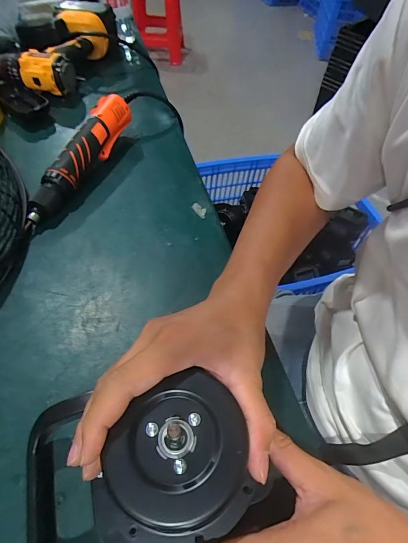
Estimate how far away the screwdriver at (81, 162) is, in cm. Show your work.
Edges: (125, 100), (32, 223)
Real size across the line of sight ~ 21.7 cm
Apparent size = sqrt((125 - 32)**2 + (223 - 100)**2) = 154 px
Focal length ~ 330 px
Distance = focal length * real size / apparent size = 330 * 21.7 / 154 = 46.5 cm
